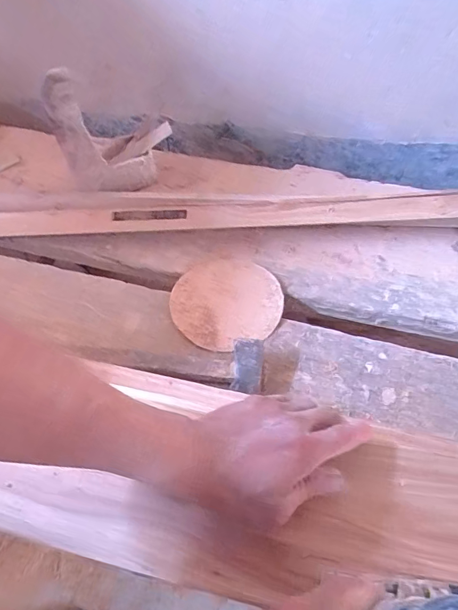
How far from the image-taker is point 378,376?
0.58m

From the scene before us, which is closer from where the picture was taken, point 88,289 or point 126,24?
point 88,289

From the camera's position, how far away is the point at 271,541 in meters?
0.32

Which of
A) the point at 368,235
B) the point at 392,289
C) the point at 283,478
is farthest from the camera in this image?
the point at 368,235

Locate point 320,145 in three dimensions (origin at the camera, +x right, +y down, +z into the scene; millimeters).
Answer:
(203, -356, 934)

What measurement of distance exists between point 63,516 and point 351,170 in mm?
884

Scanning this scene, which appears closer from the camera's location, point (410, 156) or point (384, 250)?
point (384, 250)

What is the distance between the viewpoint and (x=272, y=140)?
0.96 metres

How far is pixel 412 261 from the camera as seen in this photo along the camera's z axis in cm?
70.3

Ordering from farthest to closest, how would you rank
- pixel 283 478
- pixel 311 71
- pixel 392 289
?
pixel 311 71 > pixel 392 289 > pixel 283 478

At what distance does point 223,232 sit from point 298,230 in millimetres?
137

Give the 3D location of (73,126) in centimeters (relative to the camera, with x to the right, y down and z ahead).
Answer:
(-25.9, -29.8, 70.0)

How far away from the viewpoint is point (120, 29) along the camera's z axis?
0.91m

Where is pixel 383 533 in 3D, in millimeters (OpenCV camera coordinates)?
(118, 175, 322)

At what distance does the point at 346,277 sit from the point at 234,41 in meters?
0.57

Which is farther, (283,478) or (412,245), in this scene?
(412,245)

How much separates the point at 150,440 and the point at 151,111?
2.978 feet

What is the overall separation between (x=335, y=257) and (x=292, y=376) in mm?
247

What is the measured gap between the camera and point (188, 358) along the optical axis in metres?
0.57

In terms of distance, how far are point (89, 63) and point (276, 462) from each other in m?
1.03

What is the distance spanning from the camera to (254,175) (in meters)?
0.88

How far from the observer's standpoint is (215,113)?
0.97m

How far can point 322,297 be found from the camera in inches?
26.40
